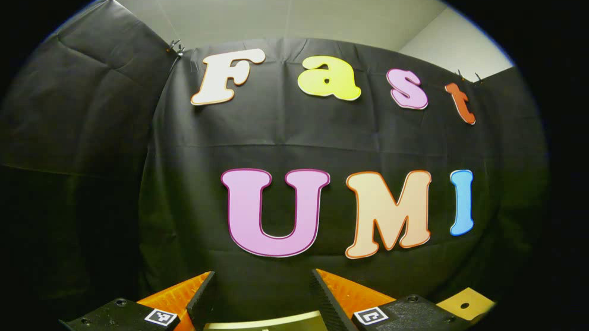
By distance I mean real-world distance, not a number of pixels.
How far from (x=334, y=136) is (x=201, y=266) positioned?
2.017 feet

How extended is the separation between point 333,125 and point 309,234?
0.363 meters

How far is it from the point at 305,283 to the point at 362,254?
0.194 metres

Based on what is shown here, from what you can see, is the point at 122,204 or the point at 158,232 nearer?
the point at 122,204

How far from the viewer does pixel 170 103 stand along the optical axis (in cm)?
55.7

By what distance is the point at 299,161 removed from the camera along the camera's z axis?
0.519 meters

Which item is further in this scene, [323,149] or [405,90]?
[405,90]

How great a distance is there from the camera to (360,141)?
546 mm

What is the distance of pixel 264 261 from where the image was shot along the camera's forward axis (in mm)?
462

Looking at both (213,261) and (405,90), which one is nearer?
(213,261)

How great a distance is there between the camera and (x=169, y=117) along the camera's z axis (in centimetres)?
54.6

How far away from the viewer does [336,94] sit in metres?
0.584

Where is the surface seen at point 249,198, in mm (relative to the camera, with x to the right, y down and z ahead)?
(-120, 103, 491)

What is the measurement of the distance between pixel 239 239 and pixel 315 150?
356 millimetres

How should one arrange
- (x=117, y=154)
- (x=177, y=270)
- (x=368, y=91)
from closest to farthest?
(x=117, y=154), (x=177, y=270), (x=368, y=91)

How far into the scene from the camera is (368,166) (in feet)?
1.728

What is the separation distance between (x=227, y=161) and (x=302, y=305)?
0.573 meters

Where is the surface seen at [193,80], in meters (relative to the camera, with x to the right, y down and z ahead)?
(-0.375, -0.390, 0.586)

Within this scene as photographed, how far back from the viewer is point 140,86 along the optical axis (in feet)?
1.411

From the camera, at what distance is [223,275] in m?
0.451

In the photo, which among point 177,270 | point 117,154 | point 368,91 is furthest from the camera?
point 368,91

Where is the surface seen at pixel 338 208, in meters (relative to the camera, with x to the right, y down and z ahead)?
(0.124, 0.132, 0.495)

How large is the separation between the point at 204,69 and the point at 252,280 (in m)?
0.886
